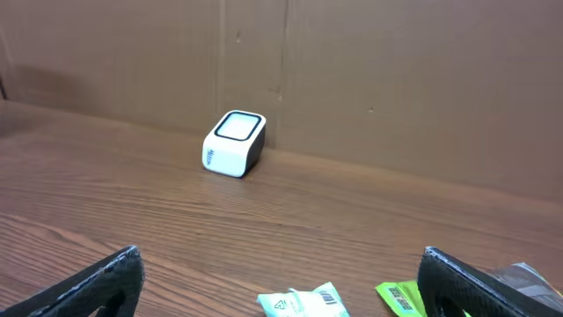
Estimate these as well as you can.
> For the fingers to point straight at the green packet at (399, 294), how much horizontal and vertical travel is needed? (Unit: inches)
5.1 right; 7.4 down
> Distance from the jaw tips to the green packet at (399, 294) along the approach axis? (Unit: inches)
5.7
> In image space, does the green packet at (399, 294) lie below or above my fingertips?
below
